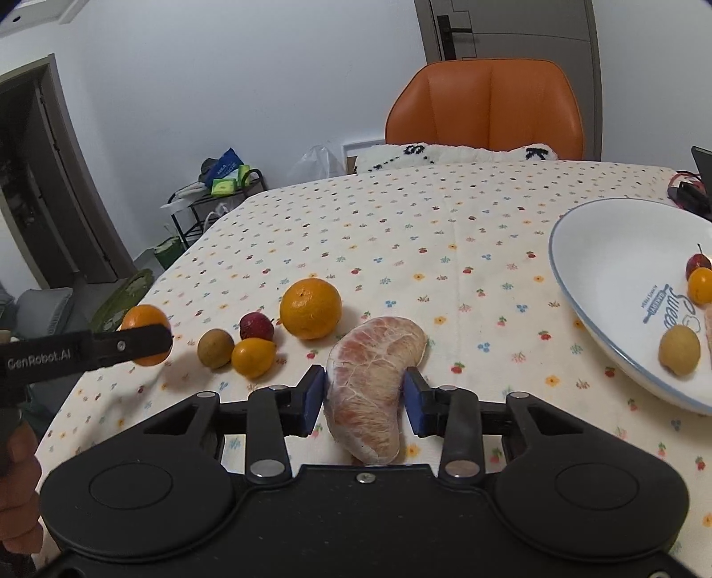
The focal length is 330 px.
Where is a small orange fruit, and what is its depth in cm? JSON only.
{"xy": [310, 307], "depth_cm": 19.5}
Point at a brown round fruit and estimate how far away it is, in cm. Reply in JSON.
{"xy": [216, 346], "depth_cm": 19.9}
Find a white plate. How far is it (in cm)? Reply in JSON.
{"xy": [619, 255], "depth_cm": 19.4}
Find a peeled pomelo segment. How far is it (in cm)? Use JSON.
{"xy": [367, 364], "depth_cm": 13.5}
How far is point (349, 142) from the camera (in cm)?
159.9
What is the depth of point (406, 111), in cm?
71.3
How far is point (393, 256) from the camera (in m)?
0.27
